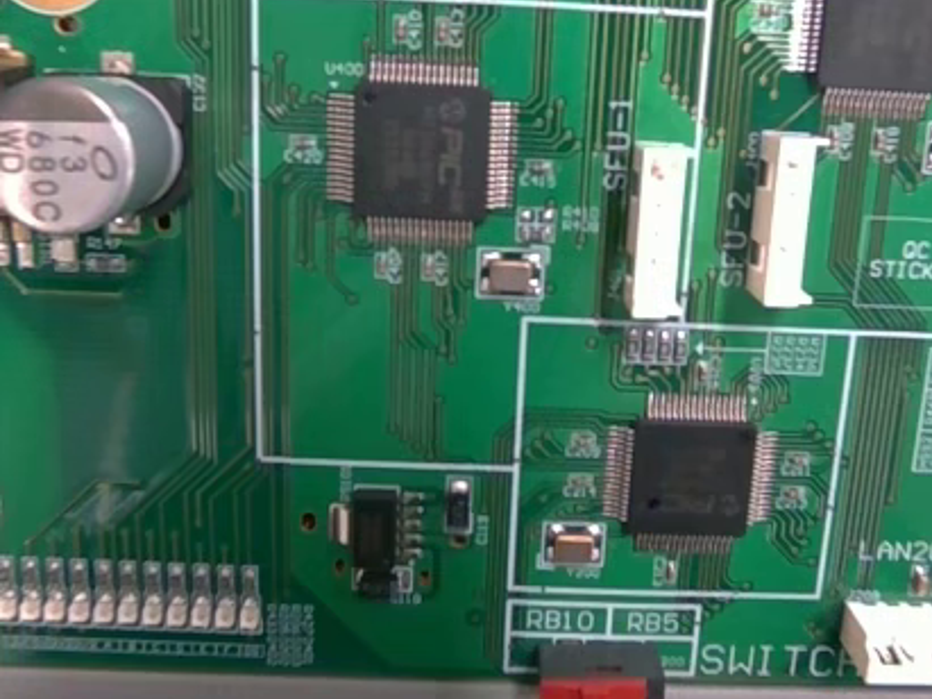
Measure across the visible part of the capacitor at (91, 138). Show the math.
Real span ≈ 1.0 cm
Endpoints: (91, 76), (91, 230)
Apparent span = 230 - 76 = 154 px
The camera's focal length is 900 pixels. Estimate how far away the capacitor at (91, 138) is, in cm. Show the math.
Depth = focal length × real span / apparent span = 900 × 1.0 / 154 = 5.8 cm
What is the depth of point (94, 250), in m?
0.07
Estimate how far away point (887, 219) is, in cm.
6.8
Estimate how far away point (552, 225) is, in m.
0.07
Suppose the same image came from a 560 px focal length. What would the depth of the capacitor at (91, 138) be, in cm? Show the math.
Depth = focal length × real span / apparent span = 560 × 1.0 / 154 = 3.6 cm
